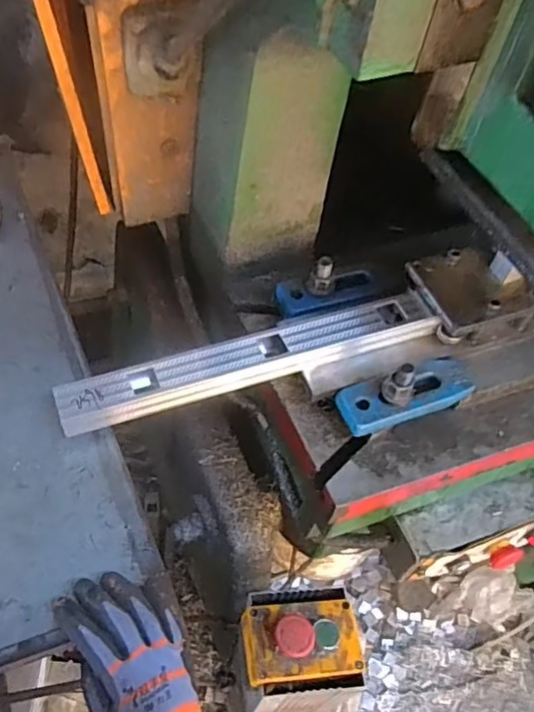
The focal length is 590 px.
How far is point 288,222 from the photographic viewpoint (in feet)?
2.434

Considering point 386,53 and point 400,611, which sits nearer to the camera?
point 386,53

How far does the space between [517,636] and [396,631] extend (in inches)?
10.50

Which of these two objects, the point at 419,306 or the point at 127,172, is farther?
the point at 127,172

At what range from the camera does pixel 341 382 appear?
24.35 inches

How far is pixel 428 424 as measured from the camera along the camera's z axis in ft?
2.111

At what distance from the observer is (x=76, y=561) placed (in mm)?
485

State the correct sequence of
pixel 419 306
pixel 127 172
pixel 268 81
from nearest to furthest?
pixel 268 81
pixel 419 306
pixel 127 172

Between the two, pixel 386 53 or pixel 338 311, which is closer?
pixel 386 53

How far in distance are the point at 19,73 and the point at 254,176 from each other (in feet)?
2.989

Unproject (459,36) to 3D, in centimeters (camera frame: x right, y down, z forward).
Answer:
(13.3, -22.3, 47.4)

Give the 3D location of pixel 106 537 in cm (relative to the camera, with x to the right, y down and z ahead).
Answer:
(-14.6, 16.5, 50.1)

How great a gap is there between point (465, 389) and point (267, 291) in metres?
0.254

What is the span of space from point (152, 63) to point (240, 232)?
19.7cm

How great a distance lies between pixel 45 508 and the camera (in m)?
0.513

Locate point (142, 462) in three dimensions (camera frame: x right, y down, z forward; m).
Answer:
(-0.314, 0.270, 1.422)

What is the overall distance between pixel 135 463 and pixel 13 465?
2.972ft

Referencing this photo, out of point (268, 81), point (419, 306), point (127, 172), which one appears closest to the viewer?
point (268, 81)

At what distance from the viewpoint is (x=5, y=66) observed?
128.8 cm

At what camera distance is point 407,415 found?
0.605 meters

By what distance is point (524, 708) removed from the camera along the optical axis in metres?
1.226

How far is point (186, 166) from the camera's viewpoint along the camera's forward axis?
78.7cm

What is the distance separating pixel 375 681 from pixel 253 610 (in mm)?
841
